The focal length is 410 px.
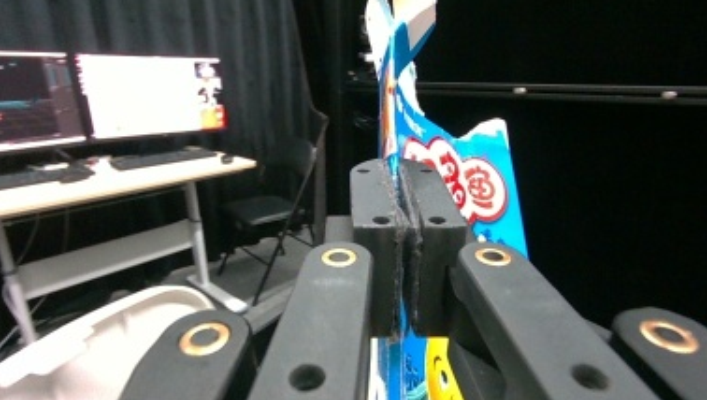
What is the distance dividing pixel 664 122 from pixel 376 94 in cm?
88.3

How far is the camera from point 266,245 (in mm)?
2638

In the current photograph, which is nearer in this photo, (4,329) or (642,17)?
(642,17)

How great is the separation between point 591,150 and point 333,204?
99.2 centimetres

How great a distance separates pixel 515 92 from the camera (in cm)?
109.9

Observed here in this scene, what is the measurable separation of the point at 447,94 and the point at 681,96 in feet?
1.95

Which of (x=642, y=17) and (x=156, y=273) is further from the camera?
(x=156, y=273)

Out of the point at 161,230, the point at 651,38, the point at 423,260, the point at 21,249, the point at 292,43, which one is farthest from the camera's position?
the point at 292,43

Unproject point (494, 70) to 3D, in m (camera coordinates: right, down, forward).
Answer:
(0.402, -0.370, 1.150)

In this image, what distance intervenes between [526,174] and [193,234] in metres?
1.64

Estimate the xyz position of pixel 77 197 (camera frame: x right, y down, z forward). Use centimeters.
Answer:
(-90.2, -0.9, 134.0)

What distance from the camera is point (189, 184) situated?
6.549 ft

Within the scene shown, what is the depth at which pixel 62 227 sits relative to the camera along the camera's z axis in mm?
1827

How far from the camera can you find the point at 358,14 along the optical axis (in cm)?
147.4

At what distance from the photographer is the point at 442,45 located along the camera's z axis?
1.26 m

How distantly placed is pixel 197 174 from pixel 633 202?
4.832 feet

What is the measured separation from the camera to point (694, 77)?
2.695 feet

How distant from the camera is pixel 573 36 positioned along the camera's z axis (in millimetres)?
973

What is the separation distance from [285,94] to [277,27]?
406 millimetres

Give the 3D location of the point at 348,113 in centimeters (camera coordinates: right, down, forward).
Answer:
(-1.8, -33.7, 158.5)

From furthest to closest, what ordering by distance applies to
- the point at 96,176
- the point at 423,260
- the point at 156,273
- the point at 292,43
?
the point at 292,43 > the point at 156,273 > the point at 96,176 > the point at 423,260

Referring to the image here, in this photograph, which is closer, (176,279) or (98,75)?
(98,75)

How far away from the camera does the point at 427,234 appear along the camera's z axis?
0.08 metres
